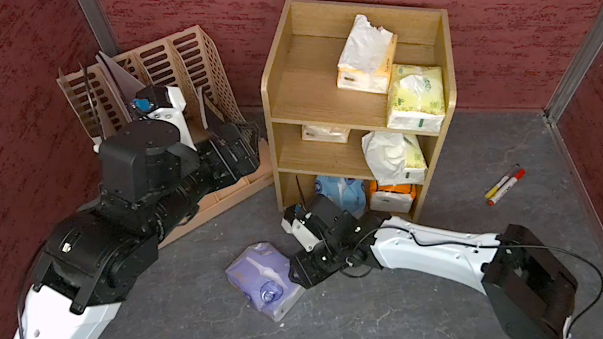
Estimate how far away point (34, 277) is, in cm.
38.5
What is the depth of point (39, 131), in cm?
85.6
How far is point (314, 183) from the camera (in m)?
1.01
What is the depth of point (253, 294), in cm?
85.0
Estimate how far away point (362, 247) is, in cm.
63.4
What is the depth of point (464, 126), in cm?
121.8
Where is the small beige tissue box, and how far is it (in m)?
(328, 134), 0.907 m
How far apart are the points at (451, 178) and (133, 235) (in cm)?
83.8
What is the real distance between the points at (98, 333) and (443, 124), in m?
0.57
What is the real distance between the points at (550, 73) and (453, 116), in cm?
61.7
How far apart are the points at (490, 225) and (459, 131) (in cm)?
28.4
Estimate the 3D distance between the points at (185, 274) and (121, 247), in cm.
58.3
